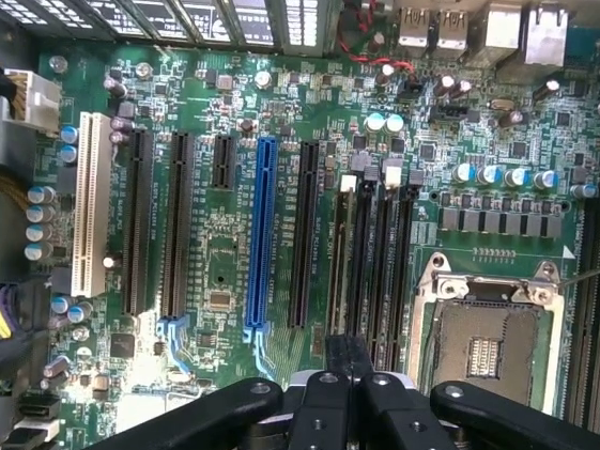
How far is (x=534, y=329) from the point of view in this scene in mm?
207

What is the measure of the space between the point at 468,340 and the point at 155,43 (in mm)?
213

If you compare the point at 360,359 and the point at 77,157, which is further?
the point at 77,157

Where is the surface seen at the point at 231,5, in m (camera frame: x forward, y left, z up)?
(0.172, 0.028, 0.089)

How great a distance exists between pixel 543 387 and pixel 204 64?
23.5cm

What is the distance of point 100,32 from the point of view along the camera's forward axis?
198 mm

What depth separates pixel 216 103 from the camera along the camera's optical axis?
20.7 centimetres

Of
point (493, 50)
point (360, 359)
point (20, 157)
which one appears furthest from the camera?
point (20, 157)

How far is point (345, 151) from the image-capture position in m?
0.207

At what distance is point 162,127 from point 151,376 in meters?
0.124

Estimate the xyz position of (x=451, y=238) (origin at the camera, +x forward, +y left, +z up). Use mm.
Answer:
(207, -76, -7)

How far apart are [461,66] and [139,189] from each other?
0.545 ft

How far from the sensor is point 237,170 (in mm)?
207

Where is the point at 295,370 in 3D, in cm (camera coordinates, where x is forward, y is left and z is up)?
(21.0, 0.2, -7.3)

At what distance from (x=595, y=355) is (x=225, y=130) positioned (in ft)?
0.714

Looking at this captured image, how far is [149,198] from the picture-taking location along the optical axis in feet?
0.672

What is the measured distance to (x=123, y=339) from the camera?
0.210m

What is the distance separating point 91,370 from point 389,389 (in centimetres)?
16.8

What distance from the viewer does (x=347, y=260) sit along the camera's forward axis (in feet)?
0.676

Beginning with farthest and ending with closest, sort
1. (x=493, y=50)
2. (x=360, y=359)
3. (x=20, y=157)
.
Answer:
1. (x=20, y=157)
2. (x=493, y=50)
3. (x=360, y=359)

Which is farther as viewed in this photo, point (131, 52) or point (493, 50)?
point (131, 52)

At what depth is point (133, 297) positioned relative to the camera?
0.201 m
